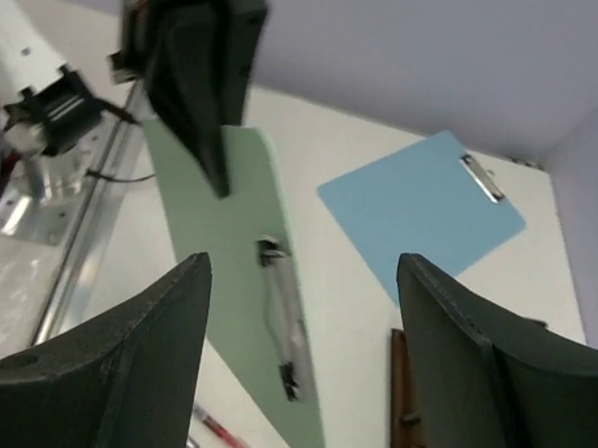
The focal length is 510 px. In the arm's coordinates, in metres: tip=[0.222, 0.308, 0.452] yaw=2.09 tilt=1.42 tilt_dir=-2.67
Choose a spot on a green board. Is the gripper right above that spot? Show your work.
Green board: pixel (232, 287)
Going straight down, the gripper lands at: (160, 445)
Error right in the image ~ 0.014 m
Error up in the image ~ 0.071 m
Image right, in the arm's axes = (cos(yaw), sin(yaw)) = (cos(2.09), sin(2.09)) = (-0.496, 0.868)
Image up, in the arm's axes = (-sin(yaw), cos(yaw)) = (-0.868, -0.496)
Move = error right * image right + error up * image up = 0.014 * (-0.496, 0.868) + 0.071 * (-0.868, -0.496) = (-0.069, -0.023) m
Target = tip + move = (0.222, 0.308) + (-0.069, -0.023) = (0.153, 0.285) m
Length of the move = sqrt((-0.069)**2 + (-0.023)**2) = 0.073 m
Lined up (within 0.02 m)? 0.073 >= 0.02, so no
